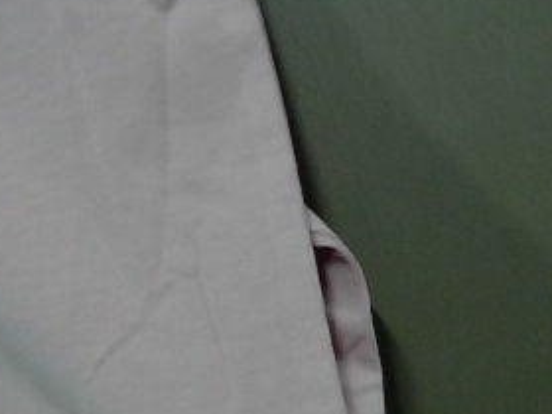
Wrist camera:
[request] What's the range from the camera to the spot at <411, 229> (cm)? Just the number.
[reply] 21.6
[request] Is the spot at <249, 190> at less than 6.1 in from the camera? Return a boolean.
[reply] False
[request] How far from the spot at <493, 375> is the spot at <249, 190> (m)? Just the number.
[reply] 0.072
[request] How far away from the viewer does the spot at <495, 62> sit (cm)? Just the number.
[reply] 21.1
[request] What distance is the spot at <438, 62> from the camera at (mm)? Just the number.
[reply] 213
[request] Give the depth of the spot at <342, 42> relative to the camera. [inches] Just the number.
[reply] 8.5
